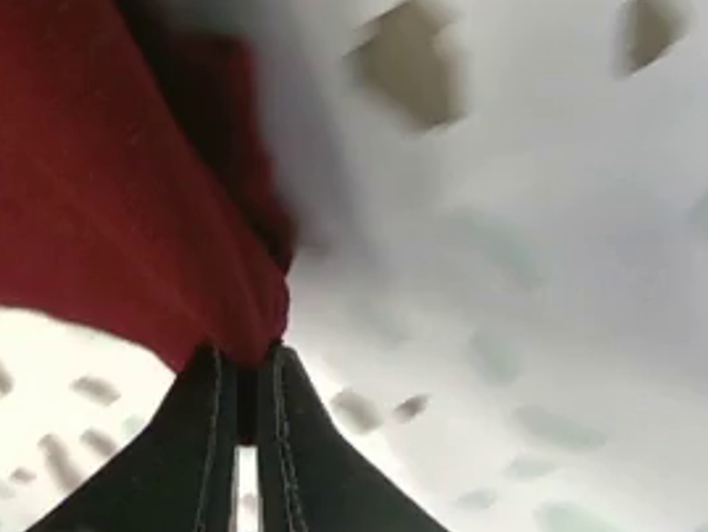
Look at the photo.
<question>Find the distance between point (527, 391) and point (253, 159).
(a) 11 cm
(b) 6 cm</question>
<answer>b</answer>
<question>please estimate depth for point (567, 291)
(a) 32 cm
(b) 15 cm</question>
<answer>b</answer>
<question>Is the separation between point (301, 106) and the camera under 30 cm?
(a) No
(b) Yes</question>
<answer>b</answer>
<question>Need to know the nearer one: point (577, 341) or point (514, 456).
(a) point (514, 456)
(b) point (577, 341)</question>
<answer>b</answer>
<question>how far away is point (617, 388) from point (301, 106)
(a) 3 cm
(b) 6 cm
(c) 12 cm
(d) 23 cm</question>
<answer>b</answer>
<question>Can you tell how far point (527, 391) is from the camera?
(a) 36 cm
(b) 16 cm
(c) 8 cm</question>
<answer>b</answer>
